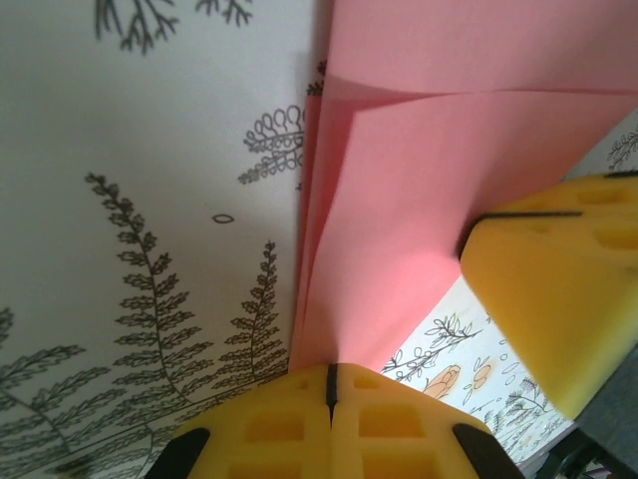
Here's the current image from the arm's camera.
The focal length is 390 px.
Advance the TCP 5 centimetres along its approach direction: would it remain short of the pink sheet at pixel (539,74)?
nope

Operator question: how far should I jog the arm left/right and up/down to center on the pink sheet at pixel (539,74)? I need it in centimeters.
right by 4.4; up by 6.8

